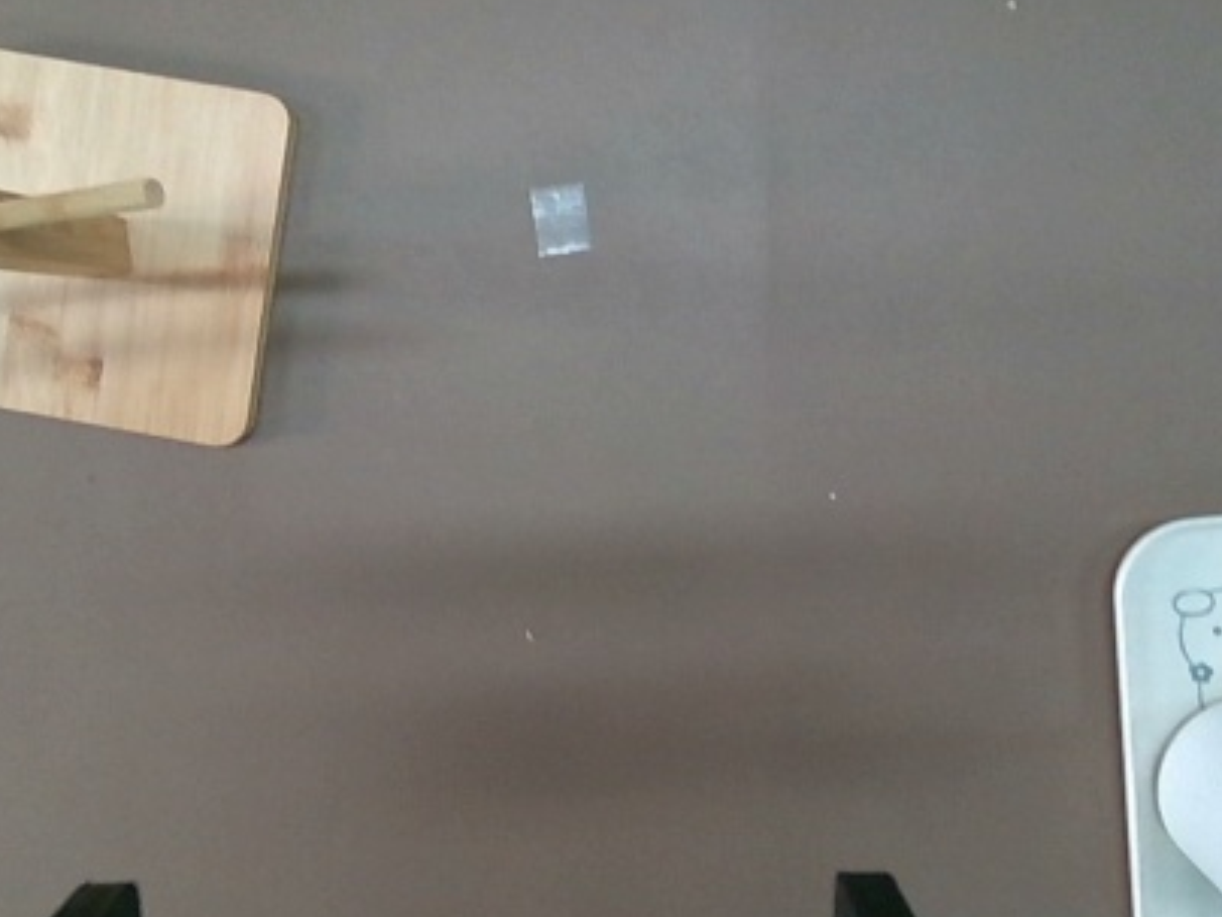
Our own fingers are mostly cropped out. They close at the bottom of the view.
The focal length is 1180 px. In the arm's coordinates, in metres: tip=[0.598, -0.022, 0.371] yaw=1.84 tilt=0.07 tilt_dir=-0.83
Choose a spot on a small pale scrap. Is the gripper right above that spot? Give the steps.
Small pale scrap: at (564, 228)
Going straight down, the gripper lands at: (601, 497)
Error right in the picture ~ -0.014 m
Error up in the picture ~ 0.121 m
Picture right, in the arm's axes = (cos(yaw), sin(yaw)) = (cos(1.84), sin(1.84)) = (-0.266, 0.964)
Picture up, in the arm's axes = (-sin(yaw), cos(yaw)) = (-0.964, -0.266)
Move = error right * picture right + error up * picture up = -0.014 * (-0.266, 0.964) + 0.121 * (-0.964, -0.266) = (-0.113, -0.046) m
New position = tip + move = (0.598, -0.022) + (-0.113, -0.046) = (0.485, -0.068) m
Length of the move = sqrt((-0.113)**2 + (-0.046)**2) = 0.122 m
Lined up (within 0.02 m)? 0.122 >= 0.02, so no
